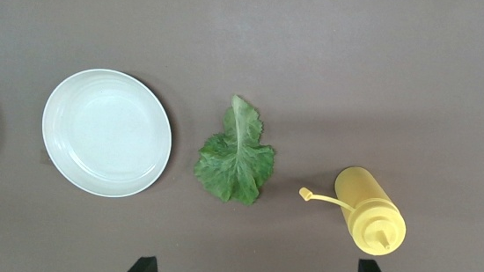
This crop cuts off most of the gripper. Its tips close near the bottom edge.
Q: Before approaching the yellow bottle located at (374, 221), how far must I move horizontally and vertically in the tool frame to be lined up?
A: 0.115 m right, 0.052 m down
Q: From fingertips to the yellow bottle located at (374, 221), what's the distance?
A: roughly 0.247 m
